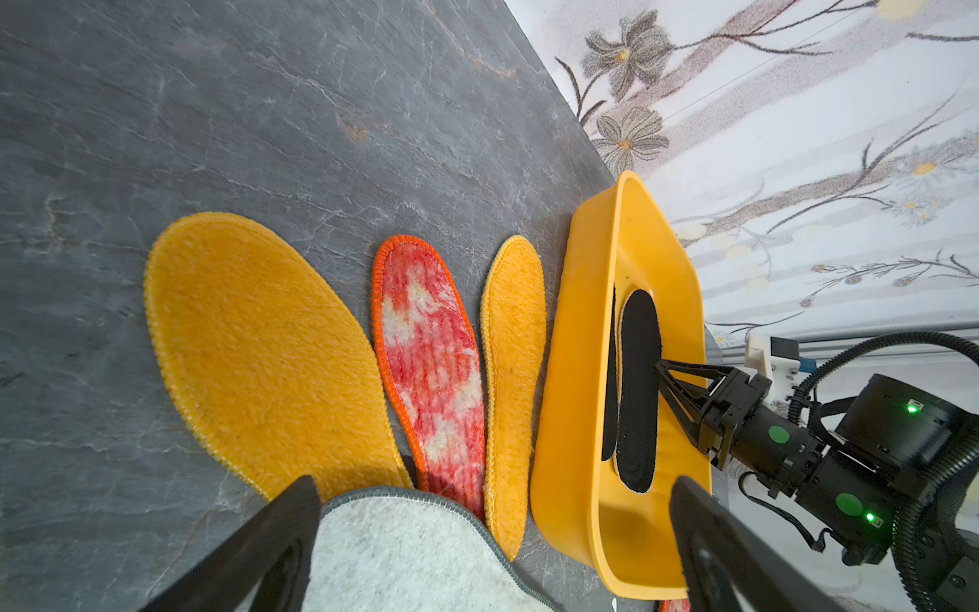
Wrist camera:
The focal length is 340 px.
### If a robot sorting these two by position mixed up its rule and ordered them left-to-right instead of right-to-left, which comes first, the orange-yellow insole at x=266, y=360 or the red speckled insole at x=423, y=332?
the orange-yellow insole

### When shrinking the frame from the left edge only, which survives the crop longest, the red speckled insole at x=423, y=332 or the orange-yellow insole at x=266, y=360?
the red speckled insole

